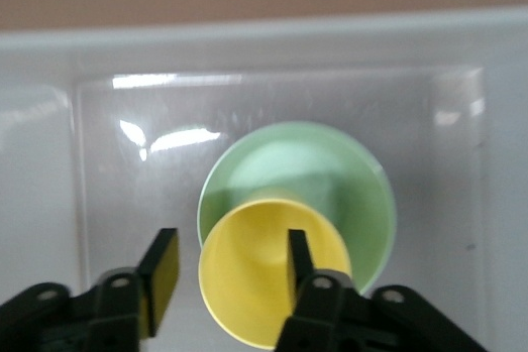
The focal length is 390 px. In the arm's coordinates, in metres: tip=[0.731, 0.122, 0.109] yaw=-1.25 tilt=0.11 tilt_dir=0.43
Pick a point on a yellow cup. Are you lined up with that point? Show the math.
Yellow cup: pixel (244, 254)
Where the gripper would land: (242, 214)
Error right in the picture: about 0.001 m
Error up in the picture: about -0.027 m
Picture right, in the arm's axes = (cos(yaw), sin(yaw)) = (cos(-1.25), sin(-1.25)) = (0.315, -0.949)
Picture up, in the arm's axes = (-sin(yaw), cos(yaw)) = (0.949, 0.315)
Move = error right * picture right + error up * picture up = 0.001 * (0.315, -0.949) + (-0.027) * (0.949, 0.315) = (-0.025, -0.009) m
New position = tip + move = (0.731, 0.122) + (-0.025, -0.009) = (0.706, 0.113) m
Length of the move = sqrt((-0.025)^2 + (-0.009)^2) = 0.027 m
Lined up (within 0.02 m)? 0.027 >= 0.02, so no
